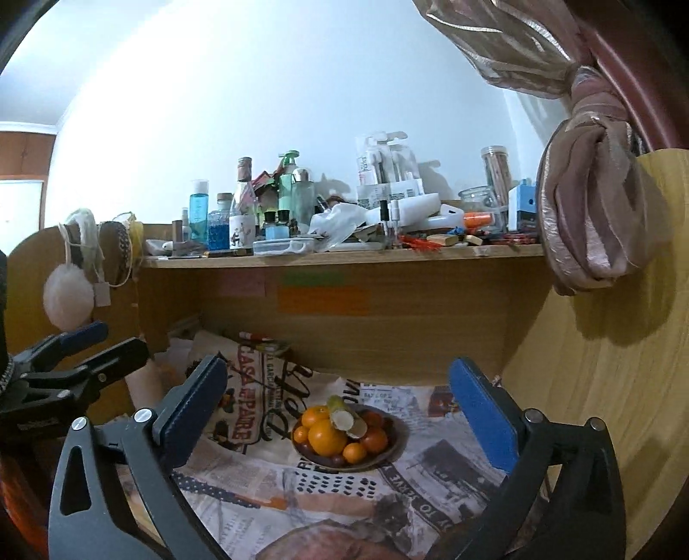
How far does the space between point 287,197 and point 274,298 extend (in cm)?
24.2

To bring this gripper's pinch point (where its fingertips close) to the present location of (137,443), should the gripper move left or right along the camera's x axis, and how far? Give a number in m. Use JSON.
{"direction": "left", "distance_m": 0.057}

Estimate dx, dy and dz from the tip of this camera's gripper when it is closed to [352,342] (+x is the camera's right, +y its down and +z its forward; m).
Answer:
(0.032, 0.091, 0.457)

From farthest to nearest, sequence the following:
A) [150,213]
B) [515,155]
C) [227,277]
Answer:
[150,213] > [227,277] > [515,155]

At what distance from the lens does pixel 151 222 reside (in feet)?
2.321

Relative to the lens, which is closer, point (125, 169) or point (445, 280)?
point (445, 280)

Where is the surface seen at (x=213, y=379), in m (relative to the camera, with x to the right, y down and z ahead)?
(-0.048, 0.036, 0.091)

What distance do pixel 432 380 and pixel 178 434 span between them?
22.91 inches

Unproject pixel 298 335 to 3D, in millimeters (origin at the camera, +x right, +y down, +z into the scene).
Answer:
(-92, 119, 617)

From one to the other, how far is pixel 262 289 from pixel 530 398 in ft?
2.007

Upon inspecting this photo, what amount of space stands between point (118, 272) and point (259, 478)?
458 mm

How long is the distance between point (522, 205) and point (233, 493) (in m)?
0.607

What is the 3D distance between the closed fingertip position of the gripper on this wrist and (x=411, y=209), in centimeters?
28.8

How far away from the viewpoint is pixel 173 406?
0.069m

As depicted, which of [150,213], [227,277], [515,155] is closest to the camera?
[515,155]

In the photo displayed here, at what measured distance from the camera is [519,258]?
423mm

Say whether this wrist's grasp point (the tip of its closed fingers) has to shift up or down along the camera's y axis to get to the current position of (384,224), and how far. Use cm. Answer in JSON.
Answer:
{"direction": "up", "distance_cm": 11.4}

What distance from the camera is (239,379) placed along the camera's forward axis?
1.725ft

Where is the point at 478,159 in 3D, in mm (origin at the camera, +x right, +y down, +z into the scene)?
(305, -273, 470)

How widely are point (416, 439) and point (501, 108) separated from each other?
0.733 metres

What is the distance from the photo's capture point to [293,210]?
0.460 metres

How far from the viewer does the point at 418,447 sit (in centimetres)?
39.1

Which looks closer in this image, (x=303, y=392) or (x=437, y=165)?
(x=437, y=165)

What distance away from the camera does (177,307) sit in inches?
23.65

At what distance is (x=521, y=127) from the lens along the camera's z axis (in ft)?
1.271

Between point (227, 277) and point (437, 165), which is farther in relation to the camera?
point (227, 277)

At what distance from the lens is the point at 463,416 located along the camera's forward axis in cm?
47.3
